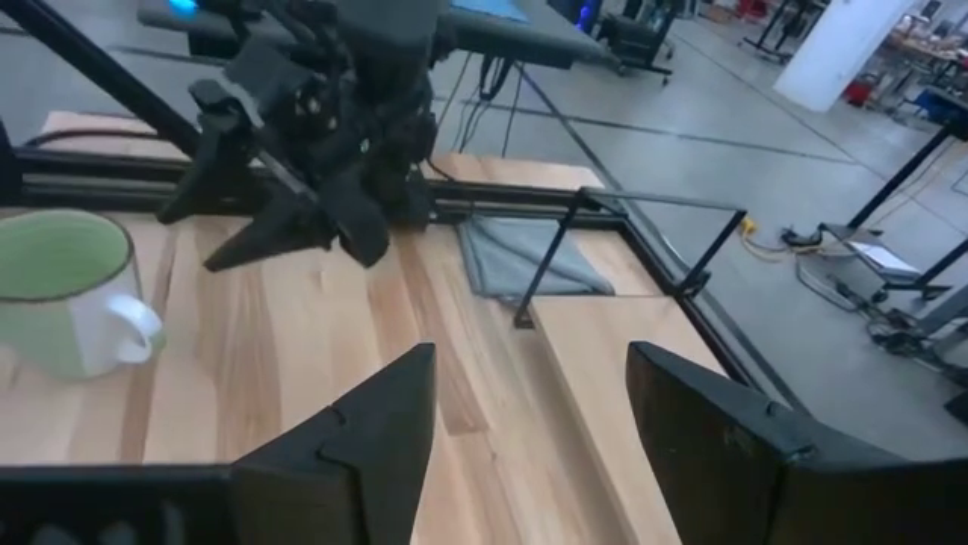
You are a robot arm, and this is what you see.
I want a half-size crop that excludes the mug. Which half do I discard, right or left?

left

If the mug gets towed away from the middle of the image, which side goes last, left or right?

right

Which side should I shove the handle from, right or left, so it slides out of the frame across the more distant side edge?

left

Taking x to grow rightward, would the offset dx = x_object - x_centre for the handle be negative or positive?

negative

